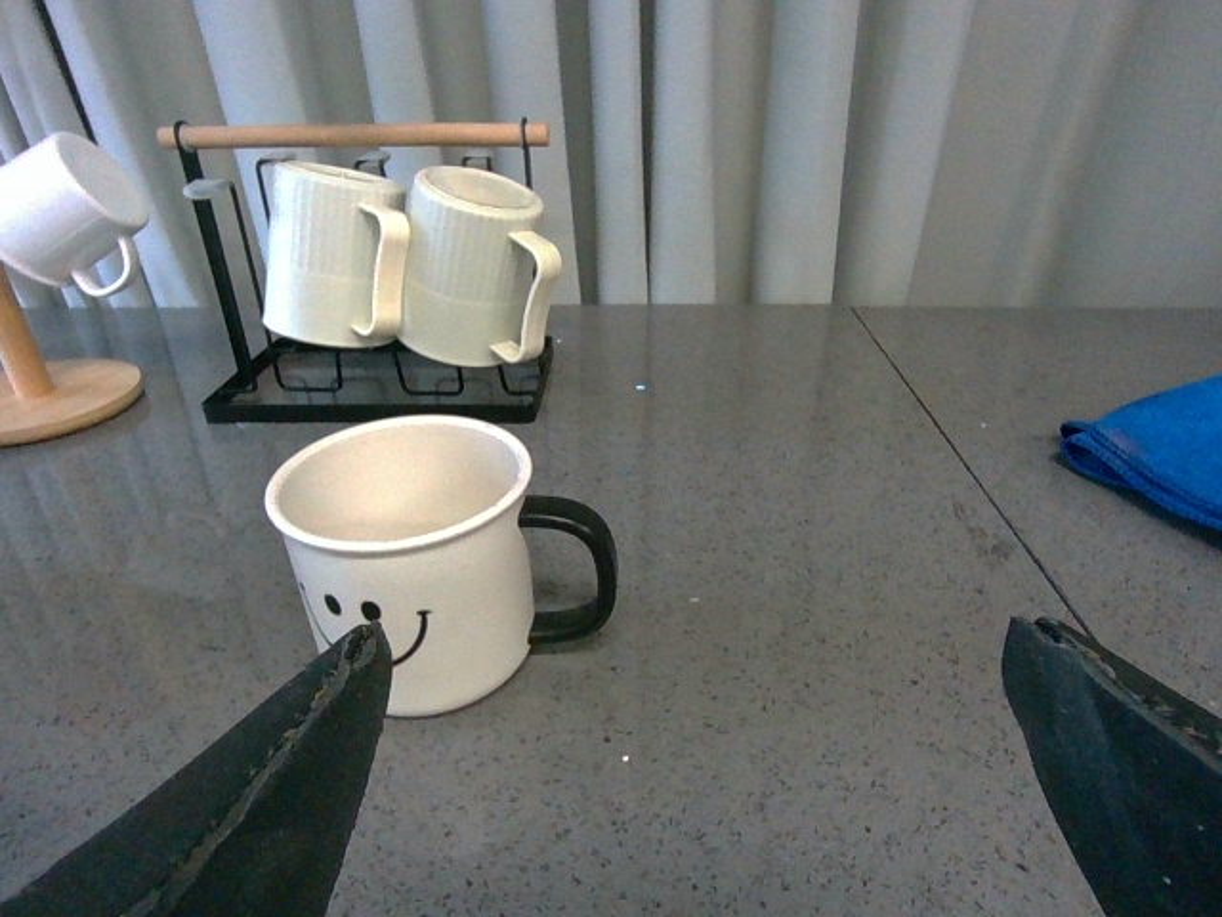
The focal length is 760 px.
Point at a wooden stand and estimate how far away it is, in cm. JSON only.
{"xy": [65, 396], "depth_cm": 52.1}
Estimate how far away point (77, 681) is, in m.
0.307
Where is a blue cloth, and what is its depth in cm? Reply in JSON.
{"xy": [1156, 447], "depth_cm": 42.7}
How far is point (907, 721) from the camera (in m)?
0.288
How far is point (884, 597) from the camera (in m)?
0.351
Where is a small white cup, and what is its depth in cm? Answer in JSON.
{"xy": [337, 234], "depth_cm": 43.2}
